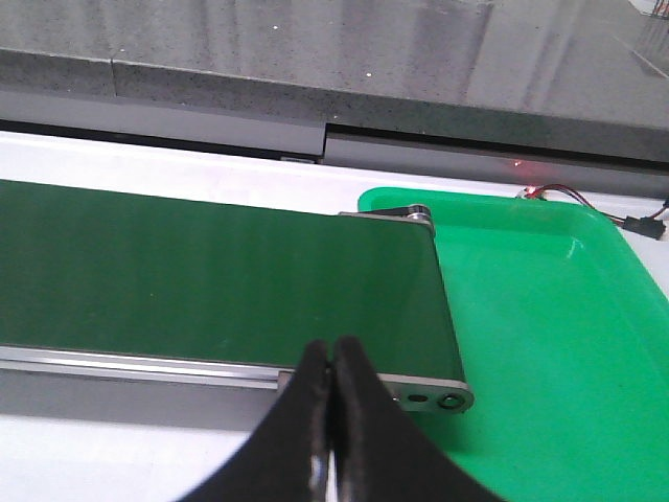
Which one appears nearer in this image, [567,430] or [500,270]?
[567,430]

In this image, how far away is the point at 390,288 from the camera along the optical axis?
0.354m

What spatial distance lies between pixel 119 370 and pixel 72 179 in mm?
298

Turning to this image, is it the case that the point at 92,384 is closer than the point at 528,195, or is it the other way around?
the point at 92,384

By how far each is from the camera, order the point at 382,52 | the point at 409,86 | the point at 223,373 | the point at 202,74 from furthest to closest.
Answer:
the point at 382,52 > the point at 409,86 > the point at 202,74 > the point at 223,373

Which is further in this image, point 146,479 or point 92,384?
point 92,384

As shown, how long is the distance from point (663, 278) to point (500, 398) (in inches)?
10.24

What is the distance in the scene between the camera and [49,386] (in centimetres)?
34.1

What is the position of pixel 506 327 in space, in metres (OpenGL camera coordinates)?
(0.146, -0.074, -0.431)

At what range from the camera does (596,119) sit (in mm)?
556

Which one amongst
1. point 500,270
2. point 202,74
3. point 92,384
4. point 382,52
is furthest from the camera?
point 382,52

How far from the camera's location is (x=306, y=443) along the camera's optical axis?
0.239 ft

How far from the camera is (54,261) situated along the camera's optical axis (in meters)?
0.334

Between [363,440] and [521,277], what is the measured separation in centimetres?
44.5

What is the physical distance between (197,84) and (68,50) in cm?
13.0

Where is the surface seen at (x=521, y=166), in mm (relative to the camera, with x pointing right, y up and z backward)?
(222, 84, -605)

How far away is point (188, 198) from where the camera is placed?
0.519 m

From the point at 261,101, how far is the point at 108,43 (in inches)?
6.82

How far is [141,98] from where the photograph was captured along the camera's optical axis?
540mm

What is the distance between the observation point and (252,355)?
0.298m

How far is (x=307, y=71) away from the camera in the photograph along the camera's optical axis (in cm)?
56.0

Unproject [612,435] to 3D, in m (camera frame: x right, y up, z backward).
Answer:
(0.196, -0.137, -0.362)

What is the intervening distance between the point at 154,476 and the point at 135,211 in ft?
0.596
